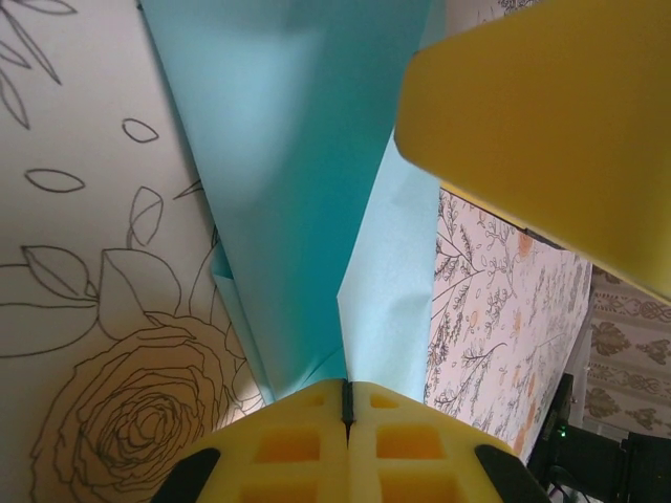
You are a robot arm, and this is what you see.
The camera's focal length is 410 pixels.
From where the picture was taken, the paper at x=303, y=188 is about 9.0 centimetres away.
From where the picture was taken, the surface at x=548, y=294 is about 36.4 centimetres away.
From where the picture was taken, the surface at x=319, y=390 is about 8.3 centimetres away.
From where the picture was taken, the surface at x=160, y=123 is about 7.2 centimetres away.
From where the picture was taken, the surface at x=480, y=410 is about 24.9 centimetres away.
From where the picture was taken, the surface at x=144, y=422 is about 7.7 centimetres away.
